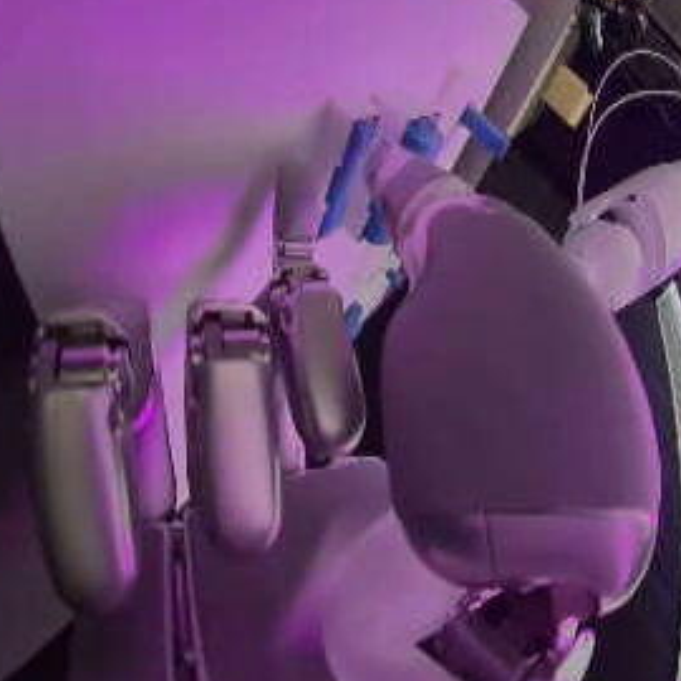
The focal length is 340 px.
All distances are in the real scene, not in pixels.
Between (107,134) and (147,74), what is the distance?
14mm

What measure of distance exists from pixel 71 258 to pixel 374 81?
0.124 meters

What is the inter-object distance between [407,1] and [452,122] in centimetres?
14.6

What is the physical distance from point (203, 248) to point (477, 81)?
0.783 feet

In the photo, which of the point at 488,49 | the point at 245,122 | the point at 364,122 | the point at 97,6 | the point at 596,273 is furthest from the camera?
the point at 596,273

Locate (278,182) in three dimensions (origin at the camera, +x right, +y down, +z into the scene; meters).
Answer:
(-0.024, -0.048, 0.122)

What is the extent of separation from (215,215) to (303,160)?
0.041 m

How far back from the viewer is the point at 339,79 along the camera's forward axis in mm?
108

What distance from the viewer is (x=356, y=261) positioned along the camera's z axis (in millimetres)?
271

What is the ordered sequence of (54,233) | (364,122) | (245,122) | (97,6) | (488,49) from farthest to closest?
(488,49) > (364,122) > (245,122) > (54,233) > (97,6)

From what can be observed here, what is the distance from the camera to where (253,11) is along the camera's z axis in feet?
0.219

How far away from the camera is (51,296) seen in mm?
73

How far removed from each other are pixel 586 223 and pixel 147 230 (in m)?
0.433

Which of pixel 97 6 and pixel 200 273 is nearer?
pixel 97 6

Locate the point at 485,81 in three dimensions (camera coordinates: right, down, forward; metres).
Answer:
(0.125, -0.174, 0.238)

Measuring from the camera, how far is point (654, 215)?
0.279m

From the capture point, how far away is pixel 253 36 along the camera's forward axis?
0.237 ft

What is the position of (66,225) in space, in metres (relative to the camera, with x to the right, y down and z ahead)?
(-0.067, -0.019, 0.065)

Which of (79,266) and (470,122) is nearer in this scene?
(79,266)

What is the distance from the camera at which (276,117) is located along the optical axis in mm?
99

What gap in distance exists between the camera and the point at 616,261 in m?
0.297

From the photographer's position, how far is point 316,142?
0.124m

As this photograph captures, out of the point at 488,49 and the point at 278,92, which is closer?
the point at 278,92
